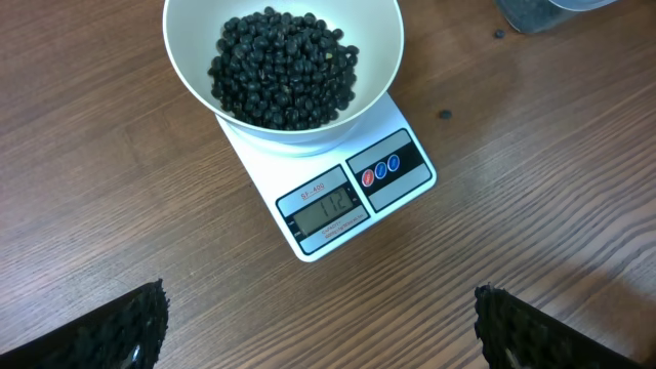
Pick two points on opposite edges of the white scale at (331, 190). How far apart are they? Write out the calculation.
Actual size: about 15.0 cm
Opposite edges: (260, 192), (399, 111)
Size in pixels = sqrt((399 - 260)^2 + (192 - 111)^2) = 161 px
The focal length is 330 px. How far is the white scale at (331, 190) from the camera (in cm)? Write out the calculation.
Depth = focal length * actual size / size in pixels = 330 * 15.0 / 161 = 30.7 cm
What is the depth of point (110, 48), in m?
0.318
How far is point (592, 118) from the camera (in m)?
0.373
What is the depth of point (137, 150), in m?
0.301
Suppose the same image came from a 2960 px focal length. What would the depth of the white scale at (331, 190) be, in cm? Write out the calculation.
Depth = focal length * actual size / size in pixels = 2960 * 15.0 / 161 = 275.8 cm
